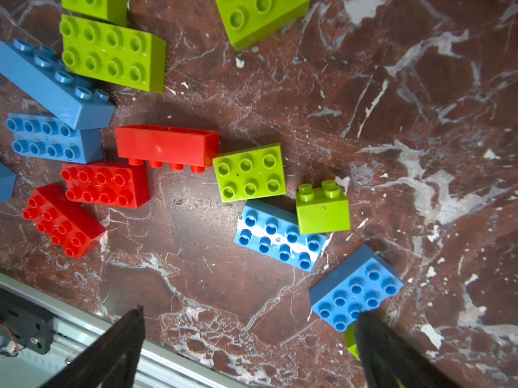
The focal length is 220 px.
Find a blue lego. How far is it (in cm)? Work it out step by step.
Position in the image: (33, 69)
Edges: (39, 103), (65, 70)
Span in pixels = √((65 - 39)² + (103 - 70)²) = 42 px
Actual span ≈ 2.7 cm
Depth = focal length × actual span / span in pixels = 220 × 2.7 / 42 = 14.1 cm
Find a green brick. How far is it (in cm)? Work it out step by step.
Position in the image: (109, 53)
Edges: (63, 43), (164, 65)
Span in pixels = √((164 - 63)² + (65 - 43)²) = 103 px
Actual span ≈ 6.7 cm
Depth = focal length × actual span / span in pixels = 220 × 6.7 / 103 = 14.3 cm
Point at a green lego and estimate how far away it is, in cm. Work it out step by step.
Position in the image: (322, 206)
Edges: (296, 209), (348, 204)
Span in pixels = √((348 - 296)² + (209 - 204)²) = 52 px
Actual span ≈ 3.1 cm
Depth = focal length × actual span / span in pixels = 220 × 3.1 / 52 = 13.1 cm
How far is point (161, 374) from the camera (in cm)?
27.3
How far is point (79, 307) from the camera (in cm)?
26.2
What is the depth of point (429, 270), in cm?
17.1
